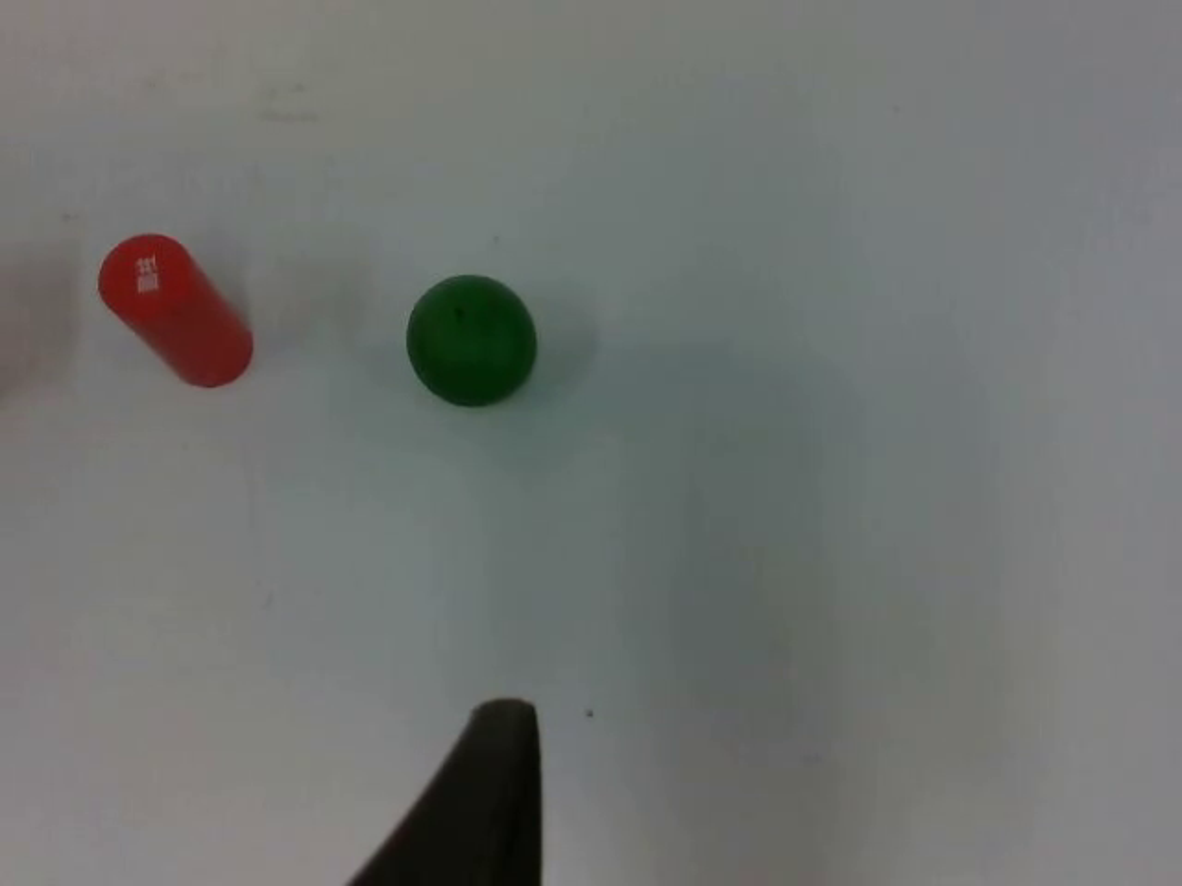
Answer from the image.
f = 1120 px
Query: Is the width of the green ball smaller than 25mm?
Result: No
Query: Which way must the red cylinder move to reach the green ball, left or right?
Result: right
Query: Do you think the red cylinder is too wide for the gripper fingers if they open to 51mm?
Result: No
